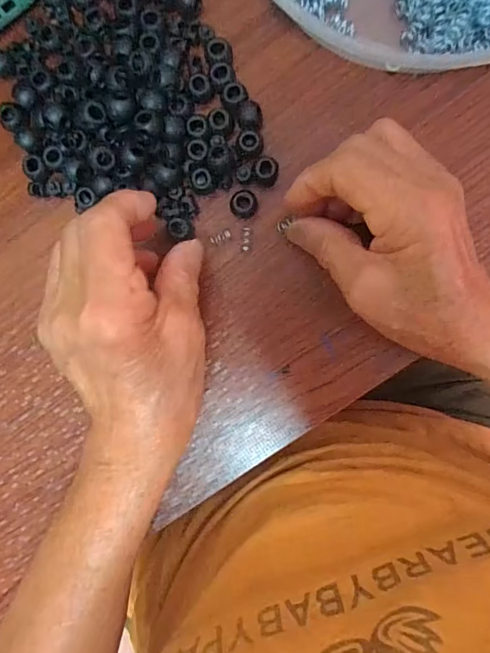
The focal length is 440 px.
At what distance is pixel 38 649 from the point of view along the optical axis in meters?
0.206

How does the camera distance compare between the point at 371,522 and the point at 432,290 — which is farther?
the point at 371,522

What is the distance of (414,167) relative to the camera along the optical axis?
7.71 inches

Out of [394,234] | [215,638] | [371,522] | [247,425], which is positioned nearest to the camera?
[394,234]

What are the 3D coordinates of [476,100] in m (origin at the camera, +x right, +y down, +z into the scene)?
(0.132, -0.128, 0.249)

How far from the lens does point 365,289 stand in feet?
0.654

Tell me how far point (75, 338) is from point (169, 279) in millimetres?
58

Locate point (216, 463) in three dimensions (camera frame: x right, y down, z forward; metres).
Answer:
(-0.017, 0.082, 0.262)

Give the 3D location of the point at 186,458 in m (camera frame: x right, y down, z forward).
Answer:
(-0.035, 0.079, 0.263)

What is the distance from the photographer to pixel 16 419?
0.888 ft

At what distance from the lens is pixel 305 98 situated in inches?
10.02

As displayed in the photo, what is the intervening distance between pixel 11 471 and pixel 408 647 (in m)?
0.236

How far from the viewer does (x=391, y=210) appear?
0.180 meters

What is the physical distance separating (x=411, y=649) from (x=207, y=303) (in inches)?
7.41

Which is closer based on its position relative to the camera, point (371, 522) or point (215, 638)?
point (215, 638)

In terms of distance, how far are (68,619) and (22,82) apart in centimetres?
28.4

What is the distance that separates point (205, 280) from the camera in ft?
0.856

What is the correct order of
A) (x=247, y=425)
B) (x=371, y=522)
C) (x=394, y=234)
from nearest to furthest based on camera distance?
(x=394, y=234) < (x=371, y=522) < (x=247, y=425)

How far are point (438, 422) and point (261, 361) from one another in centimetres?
16.8

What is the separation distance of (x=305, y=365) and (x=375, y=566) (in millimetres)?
108

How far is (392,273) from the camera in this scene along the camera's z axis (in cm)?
19.1

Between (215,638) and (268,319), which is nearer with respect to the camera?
(215,638)

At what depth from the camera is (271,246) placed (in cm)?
25.5
